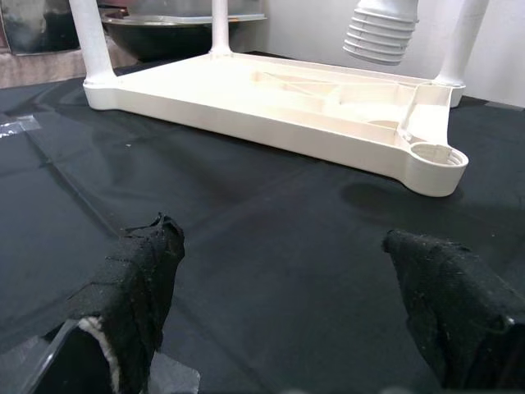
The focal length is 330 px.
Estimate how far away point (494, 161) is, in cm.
40.0
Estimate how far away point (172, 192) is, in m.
0.31
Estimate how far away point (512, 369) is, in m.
0.06
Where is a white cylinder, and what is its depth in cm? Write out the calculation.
Location: (99, 70)
Edge pixels: (79, 43), (104, 38)
Span in pixels = √((104 − 79)² + (43 − 38)²) = 25 px
True span ≈ 3.4 cm
Distance = focal length × true span ÷ span in pixels = 330 × 3.4 ÷ 25 = 44.9 cm
